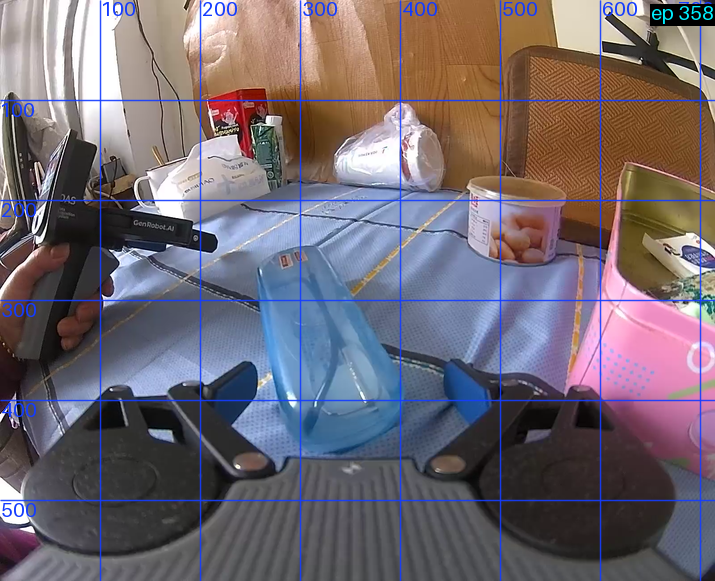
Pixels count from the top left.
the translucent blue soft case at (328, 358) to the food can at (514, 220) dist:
0.18 metres
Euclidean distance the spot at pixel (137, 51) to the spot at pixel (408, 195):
0.86 metres
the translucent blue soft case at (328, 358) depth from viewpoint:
0.13 metres
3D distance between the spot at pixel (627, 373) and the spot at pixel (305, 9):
0.70 metres
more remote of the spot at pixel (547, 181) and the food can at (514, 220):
The spot at pixel (547, 181)
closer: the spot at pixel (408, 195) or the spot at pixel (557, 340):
The spot at pixel (557, 340)
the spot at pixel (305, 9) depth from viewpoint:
0.46 metres
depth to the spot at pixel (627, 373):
0.10 metres
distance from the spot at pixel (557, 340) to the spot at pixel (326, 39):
0.60 metres
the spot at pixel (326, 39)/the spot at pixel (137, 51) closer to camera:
The spot at pixel (326, 39)
